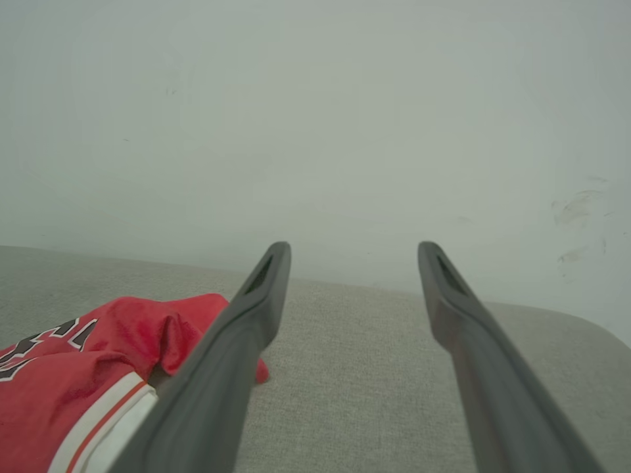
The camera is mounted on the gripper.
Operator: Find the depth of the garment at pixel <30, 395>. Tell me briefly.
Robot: Close to 20.9 cm.
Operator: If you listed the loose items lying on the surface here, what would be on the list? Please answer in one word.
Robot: Clothing
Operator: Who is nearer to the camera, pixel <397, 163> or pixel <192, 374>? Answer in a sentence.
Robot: That would be pixel <192, 374>.
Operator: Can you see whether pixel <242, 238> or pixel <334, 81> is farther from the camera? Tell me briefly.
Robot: pixel <242, 238>
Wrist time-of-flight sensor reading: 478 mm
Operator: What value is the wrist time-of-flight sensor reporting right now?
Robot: The wrist time-of-flight sensor reads 478 mm.
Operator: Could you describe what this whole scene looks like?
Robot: Two dark gripper fingers reach in from the bottom of the view over a grey, fabric-like surface. A crumpled red piece of clothing with white and black details lies on the left. Behind it all is a plain pale wall with a few faint marks.
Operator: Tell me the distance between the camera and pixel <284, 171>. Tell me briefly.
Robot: Roughly 60.0 cm.
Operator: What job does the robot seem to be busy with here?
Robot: Probably handling or folding laundry
